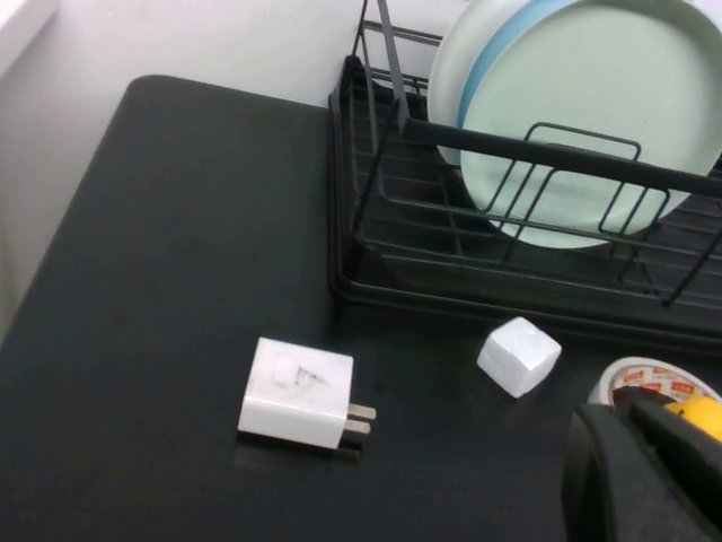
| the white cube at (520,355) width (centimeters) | 4.5 |
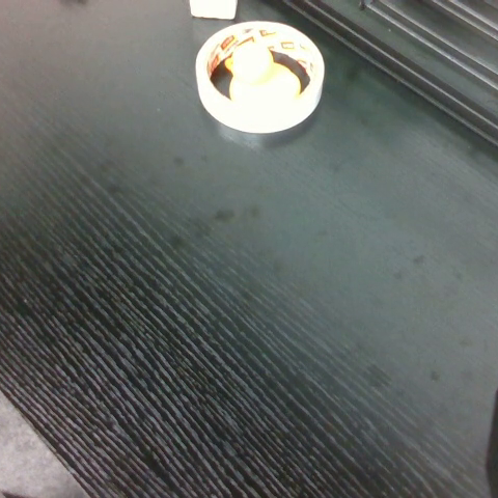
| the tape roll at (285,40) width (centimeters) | 8.9 |
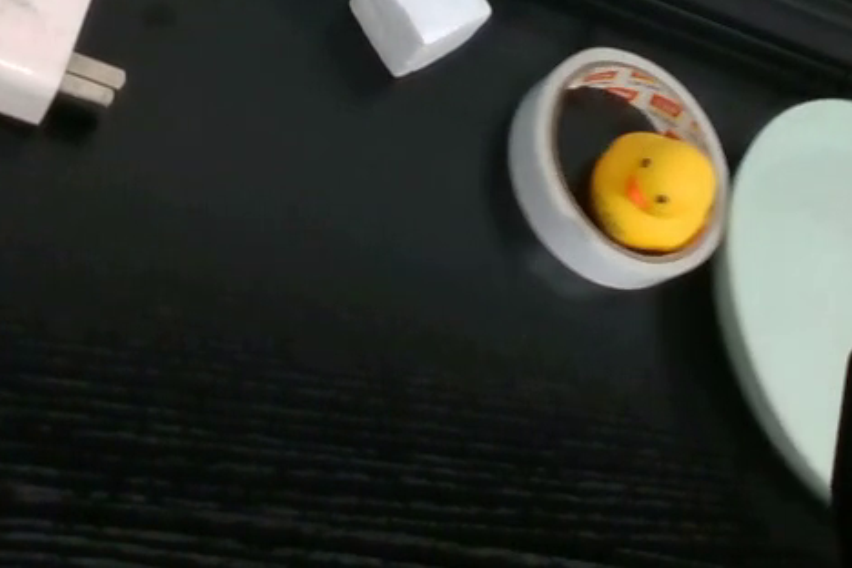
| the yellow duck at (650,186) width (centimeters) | 4.7 |
